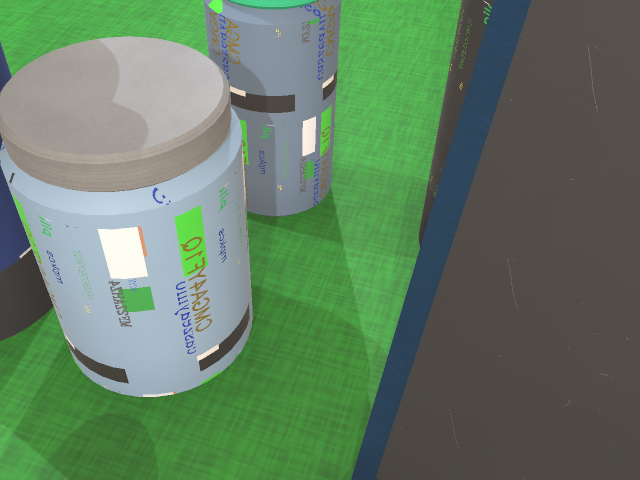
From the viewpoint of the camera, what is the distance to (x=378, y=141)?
1.433ft

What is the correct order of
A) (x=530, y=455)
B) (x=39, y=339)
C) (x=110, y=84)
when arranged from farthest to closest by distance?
(x=39, y=339) > (x=110, y=84) > (x=530, y=455)

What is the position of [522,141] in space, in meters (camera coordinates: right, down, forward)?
(0.052, -0.025, 0.175)

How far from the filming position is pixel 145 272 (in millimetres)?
236

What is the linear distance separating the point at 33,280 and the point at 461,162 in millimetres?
215

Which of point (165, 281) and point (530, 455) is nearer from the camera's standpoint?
point (530, 455)

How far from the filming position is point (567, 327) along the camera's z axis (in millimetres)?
187

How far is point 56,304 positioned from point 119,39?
4.18 inches

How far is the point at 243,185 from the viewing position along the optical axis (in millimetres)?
260

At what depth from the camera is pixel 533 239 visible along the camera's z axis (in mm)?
183

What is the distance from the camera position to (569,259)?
0.590ft

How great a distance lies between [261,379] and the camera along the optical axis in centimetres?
30.4

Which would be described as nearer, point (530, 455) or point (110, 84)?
point (530, 455)

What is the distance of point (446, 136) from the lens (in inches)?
12.21

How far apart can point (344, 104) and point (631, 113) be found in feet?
1.05

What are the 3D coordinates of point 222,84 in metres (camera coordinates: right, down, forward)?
(-0.034, -0.054, 0.236)

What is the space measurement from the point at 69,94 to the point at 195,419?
0.14m

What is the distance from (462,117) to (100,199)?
11.6 cm

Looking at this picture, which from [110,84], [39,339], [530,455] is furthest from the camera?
[39,339]

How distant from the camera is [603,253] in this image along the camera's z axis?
0.572ft

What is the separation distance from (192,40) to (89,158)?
1.133 ft

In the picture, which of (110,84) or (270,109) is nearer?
(110,84)

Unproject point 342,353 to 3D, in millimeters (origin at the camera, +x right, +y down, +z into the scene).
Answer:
(11, 53, 316)
